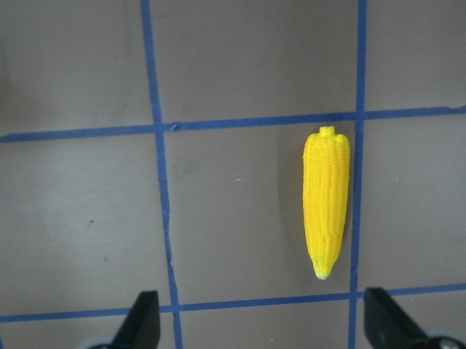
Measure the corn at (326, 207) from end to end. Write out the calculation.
Physical size ≈ 18.5 cm
Endpoints: (326, 126), (326, 278)
Apparent size = 278 − 126 = 152 px
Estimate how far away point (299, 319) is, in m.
0.463
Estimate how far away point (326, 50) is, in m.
0.379
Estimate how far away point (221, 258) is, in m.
0.436
